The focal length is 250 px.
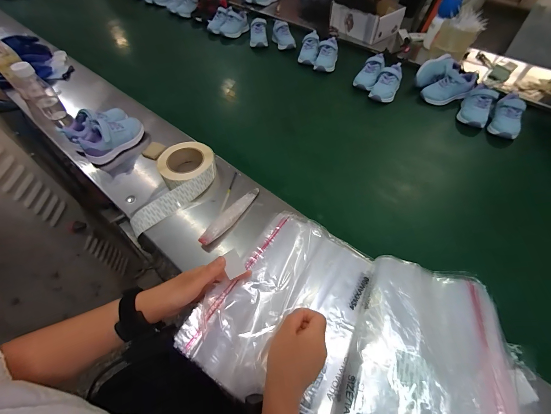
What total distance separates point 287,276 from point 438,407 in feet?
0.820

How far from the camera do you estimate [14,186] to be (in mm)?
606

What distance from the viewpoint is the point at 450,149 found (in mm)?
712

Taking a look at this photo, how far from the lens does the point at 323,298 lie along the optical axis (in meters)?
0.413

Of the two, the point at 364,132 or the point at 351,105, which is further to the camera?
the point at 351,105

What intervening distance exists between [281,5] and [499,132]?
4.068ft

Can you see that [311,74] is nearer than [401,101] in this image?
No

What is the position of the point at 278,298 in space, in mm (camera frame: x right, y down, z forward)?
(5, 148, 409)

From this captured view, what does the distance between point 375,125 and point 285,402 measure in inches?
27.43

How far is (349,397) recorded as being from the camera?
0.321 m

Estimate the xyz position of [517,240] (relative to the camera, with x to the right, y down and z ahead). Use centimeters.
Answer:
(65.4, 9.1, 68.4)

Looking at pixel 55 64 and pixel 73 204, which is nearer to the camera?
pixel 73 204

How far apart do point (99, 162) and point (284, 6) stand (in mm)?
1297

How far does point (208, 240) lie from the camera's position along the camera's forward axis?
0.470 m

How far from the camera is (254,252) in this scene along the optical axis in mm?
446

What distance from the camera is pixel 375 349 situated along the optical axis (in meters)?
0.350

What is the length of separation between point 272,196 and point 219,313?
264 millimetres

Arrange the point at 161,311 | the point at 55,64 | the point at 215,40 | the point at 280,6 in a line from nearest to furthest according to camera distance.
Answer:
the point at 161,311
the point at 55,64
the point at 215,40
the point at 280,6

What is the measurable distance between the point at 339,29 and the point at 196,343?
1177mm

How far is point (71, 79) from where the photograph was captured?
2.764 feet

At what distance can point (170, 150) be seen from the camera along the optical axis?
1.882 ft

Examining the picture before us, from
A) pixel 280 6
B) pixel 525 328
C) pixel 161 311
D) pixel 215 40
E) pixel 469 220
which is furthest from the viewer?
pixel 280 6

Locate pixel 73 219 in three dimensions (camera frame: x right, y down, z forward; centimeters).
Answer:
(-61.5, 3.9, 76.9)
